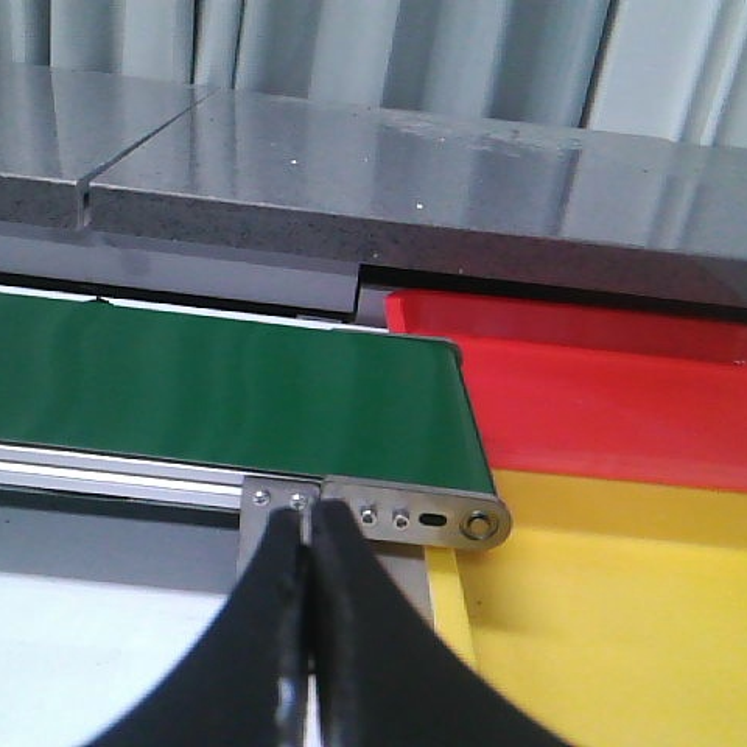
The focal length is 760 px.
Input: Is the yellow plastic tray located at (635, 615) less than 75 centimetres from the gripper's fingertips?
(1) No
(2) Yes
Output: (2) Yes
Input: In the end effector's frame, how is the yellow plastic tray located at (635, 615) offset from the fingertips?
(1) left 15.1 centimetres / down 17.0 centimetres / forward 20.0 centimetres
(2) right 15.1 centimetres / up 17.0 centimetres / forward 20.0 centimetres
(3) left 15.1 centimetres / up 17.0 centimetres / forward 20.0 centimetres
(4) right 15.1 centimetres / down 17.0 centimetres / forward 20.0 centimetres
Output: (4) right 15.1 centimetres / down 17.0 centimetres / forward 20.0 centimetres
